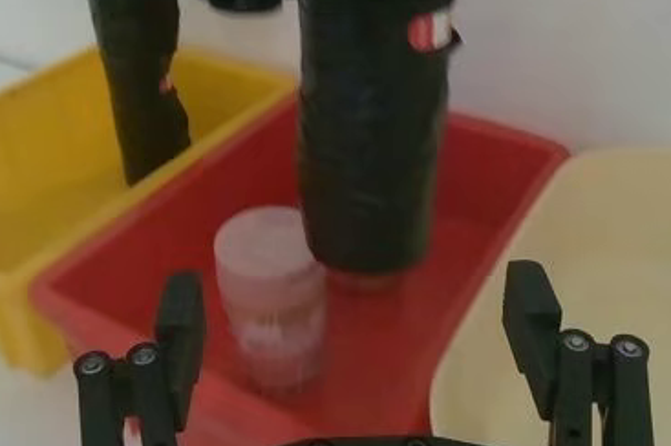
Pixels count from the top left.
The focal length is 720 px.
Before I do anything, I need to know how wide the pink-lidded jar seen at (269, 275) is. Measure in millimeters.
44 millimeters
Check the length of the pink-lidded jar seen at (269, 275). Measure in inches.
3.4 inches
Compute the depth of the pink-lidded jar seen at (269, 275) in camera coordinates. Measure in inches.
12.0 inches
